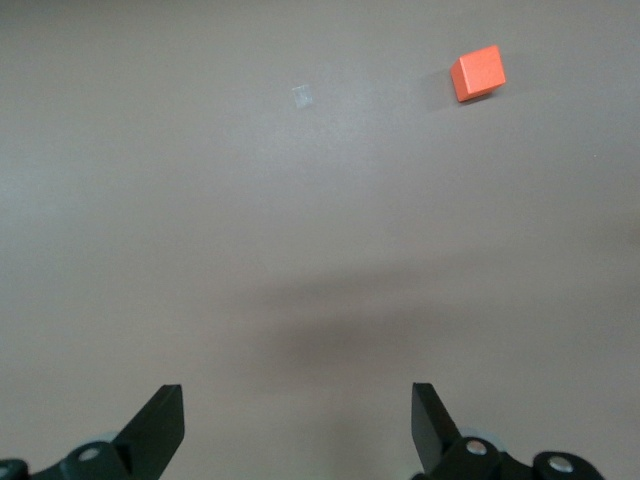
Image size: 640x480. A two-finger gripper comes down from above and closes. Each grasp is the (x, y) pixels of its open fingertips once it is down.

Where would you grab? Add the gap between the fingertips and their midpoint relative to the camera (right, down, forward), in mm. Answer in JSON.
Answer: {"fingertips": [[452, 55], [497, 97]], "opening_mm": 85, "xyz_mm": [207, -229, 524]}

